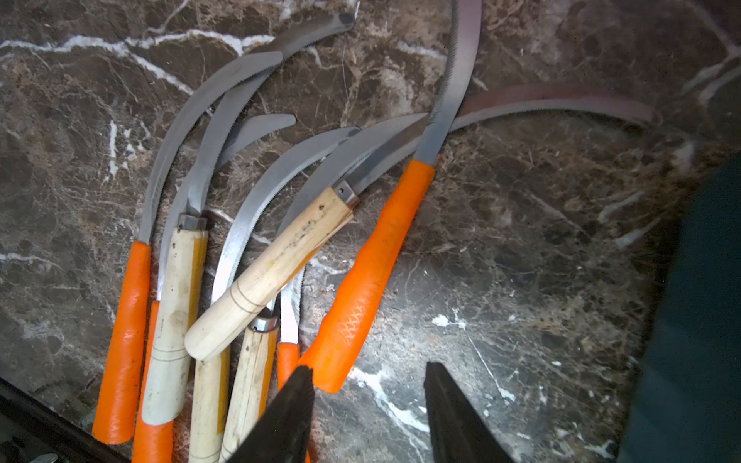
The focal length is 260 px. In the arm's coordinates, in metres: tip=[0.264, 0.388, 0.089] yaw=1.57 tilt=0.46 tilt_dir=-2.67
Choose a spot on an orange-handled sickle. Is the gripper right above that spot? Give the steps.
Orange-handled sickle: pixel (153, 438)
Where the gripper would land: (396, 307)
Gap right in the image: about -0.182 m
Gap up in the image: about -0.103 m
Image right, in the arm's axes = (cos(yaw), sin(yaw)) = (cos(1.57), sin(1.57)) = (0.001, 1.000)
Image up, in the arm's axes = (-sin(yaw), cos(yaw)) = (-1.000, 0.001)
Move = gap right * image right + gap up * image up = -0.182 * (0.001, 1.000) + (-0.103) * (-1.000, 0.001) = (0.103, -0.182) m
New position = tip + move = (0.264, 0.388) + (0.103, -0.182) = (0.367, 0.206) m
Distance to move = sqrt(0.103^2 + (-0.182)^2) = 0.209 m
Lined up (within 0.02 m)? 0.209 >= 0.02, so no
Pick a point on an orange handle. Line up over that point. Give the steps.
Orange handle: pixel (117, 399)
Where the gripper would land: (396, 307)
Gap right in the image: about -0.210 m
Gap up in the image: about -0.076 m
Image right, in the arm's axes = (cos(yaw), sin(yaw)) = (cos(1.57), sin(1.57)) = (0.001, 1.000)
Image up, in the arm's axes = (-sin(yaw), cos(yaw)) = (-1.000, 0.001)
Move = gap right * image right + gap up * image up = -0.210 * (0.001, 1.000) + (-0.076) * (-1.000, 0.001) = (0.076, -0.210) m
New position = tip + move = (0.264, 0.388) + (0.076, -0.210) = (0.340, 0.178) m
Distance to move = sqrt(0.076^2 + (-0.210)^2) = 0.223 m
Lined up before moving (within 0.02 m)? 0.223 >= 0.02, so no
